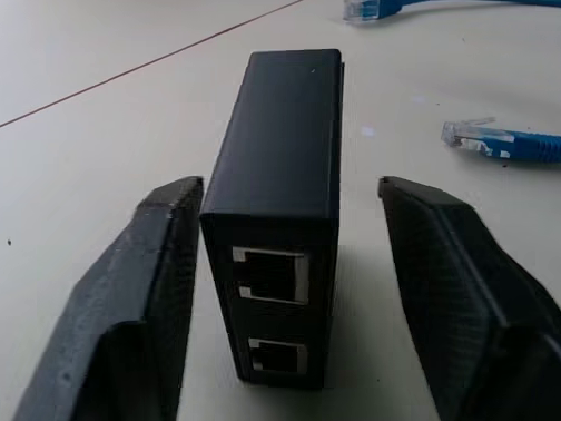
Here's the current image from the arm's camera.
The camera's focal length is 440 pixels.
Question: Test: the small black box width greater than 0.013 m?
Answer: Yep

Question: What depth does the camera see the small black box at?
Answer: 0.075 m

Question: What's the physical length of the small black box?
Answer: 0.087 m

